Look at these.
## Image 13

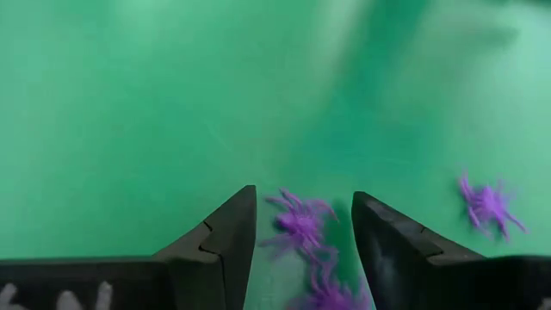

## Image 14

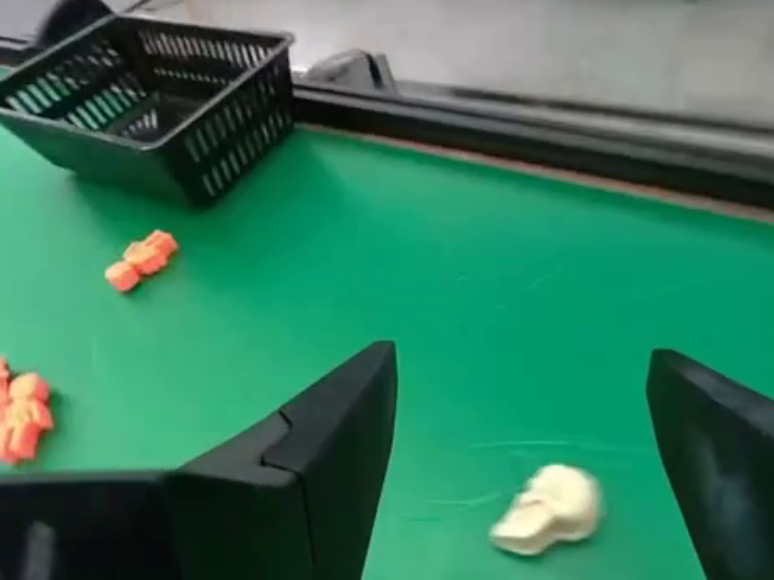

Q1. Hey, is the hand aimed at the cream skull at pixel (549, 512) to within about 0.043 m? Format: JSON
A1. {"estimate": false}

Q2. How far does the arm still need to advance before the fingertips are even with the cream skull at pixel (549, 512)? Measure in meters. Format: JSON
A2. {"estimate_m": 0.032}

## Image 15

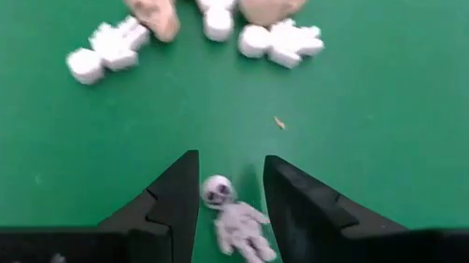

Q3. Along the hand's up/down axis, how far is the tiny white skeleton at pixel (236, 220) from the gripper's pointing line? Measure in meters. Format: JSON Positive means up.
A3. {"up_m": -0.018}

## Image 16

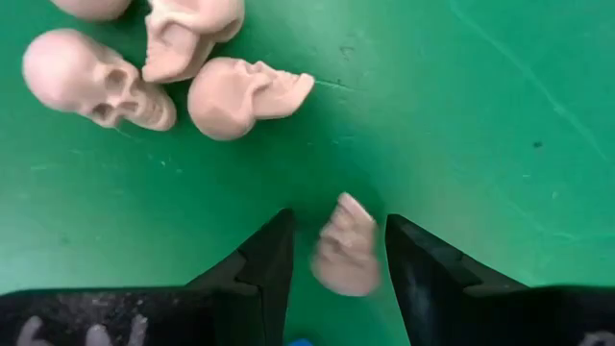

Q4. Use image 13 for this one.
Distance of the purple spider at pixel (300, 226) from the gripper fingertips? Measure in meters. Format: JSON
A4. {"estimate_m": 0.013}

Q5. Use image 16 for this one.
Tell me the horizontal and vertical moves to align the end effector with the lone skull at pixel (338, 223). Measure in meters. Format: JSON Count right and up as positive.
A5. {"right_m": -0.001, "up_m": 0.003}

